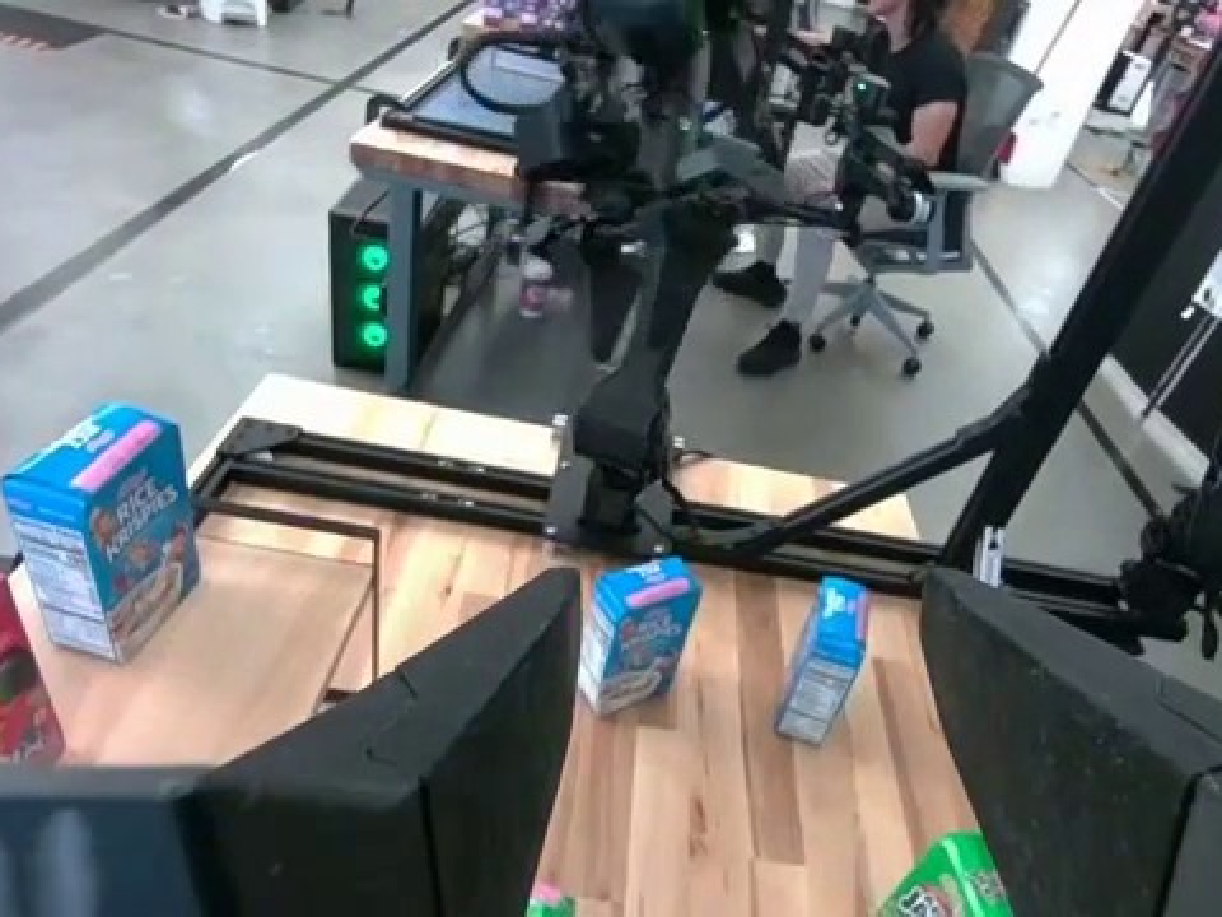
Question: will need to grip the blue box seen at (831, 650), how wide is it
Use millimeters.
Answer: 51 millimeters

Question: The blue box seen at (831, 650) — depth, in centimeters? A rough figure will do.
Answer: 64 centimeters

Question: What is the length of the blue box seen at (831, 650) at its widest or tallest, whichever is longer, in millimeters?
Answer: 139 millimeters

